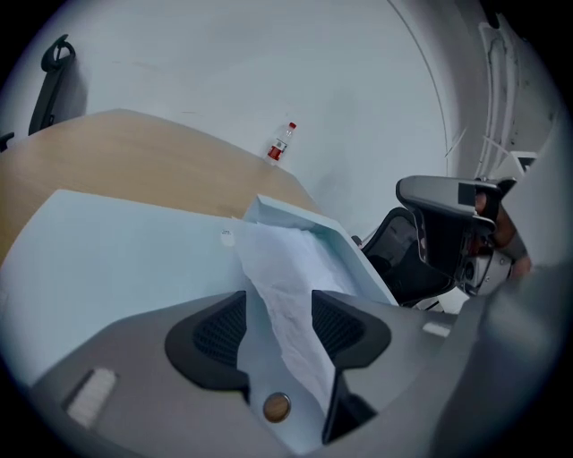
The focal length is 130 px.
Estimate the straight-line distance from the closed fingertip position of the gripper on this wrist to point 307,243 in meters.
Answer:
0.140

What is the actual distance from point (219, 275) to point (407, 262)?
81.6cm

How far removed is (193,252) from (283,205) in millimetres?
141

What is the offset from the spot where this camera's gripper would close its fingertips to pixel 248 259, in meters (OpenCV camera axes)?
(-0.053, -0.010, 0.056)

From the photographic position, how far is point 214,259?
14.3 cm

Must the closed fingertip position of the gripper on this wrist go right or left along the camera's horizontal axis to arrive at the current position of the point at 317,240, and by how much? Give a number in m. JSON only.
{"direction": "right", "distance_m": 0.060}

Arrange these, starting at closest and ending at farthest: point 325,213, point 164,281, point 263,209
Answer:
1. point 164,281
2. point 263,209
3. point 325,213

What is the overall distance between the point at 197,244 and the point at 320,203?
951 mm

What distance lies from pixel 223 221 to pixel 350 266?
242 millimetres

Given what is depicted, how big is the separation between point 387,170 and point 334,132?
0.652 metres

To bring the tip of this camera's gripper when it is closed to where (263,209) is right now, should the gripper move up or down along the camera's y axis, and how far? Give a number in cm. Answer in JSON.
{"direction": "up", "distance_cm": 7.7}

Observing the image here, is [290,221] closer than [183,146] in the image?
Yes

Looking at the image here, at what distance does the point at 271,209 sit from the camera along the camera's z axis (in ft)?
0.630

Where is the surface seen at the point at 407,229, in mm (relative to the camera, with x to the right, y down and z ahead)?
(602, 16, 522)

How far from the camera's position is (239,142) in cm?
58.1

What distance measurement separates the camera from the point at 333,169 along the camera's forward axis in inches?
32.17

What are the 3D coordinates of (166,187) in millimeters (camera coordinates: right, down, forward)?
(-189, -63, 174)

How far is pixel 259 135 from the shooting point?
0.582 meters

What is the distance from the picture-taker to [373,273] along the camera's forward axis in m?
0.225

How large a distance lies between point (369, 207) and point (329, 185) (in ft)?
1.986

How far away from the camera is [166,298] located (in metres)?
0.087

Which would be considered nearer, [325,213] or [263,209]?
[263,209]

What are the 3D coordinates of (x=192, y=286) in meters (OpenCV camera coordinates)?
(-0.087, 0.058, 0.109)

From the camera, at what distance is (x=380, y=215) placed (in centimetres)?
134.1

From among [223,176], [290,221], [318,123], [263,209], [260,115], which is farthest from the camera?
[318,123]

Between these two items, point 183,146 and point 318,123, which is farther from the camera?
point 318,123

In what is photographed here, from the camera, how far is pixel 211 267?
0.135m
